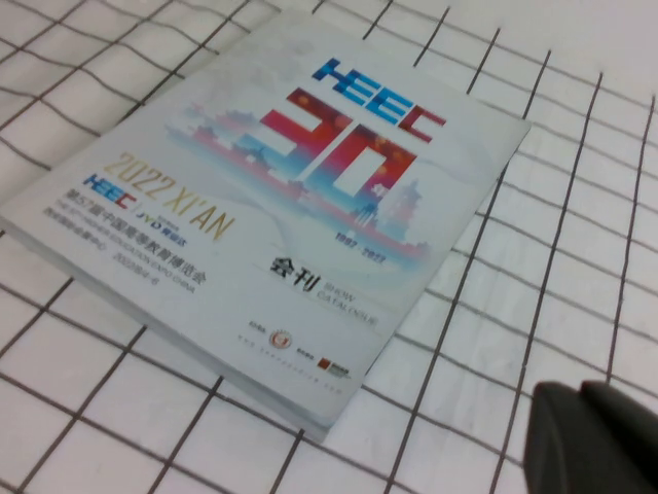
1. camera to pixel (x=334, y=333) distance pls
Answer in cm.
Around 33.7 cm.
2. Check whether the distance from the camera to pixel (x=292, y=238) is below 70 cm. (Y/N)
Y
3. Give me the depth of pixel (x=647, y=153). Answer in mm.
I'd say 511 mm.
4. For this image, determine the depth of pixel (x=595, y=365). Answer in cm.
Estimated at 37.4 cm.
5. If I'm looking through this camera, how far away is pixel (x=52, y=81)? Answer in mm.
Approximately 419 mm.
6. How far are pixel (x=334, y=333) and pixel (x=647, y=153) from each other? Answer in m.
Close to 0.334 m.
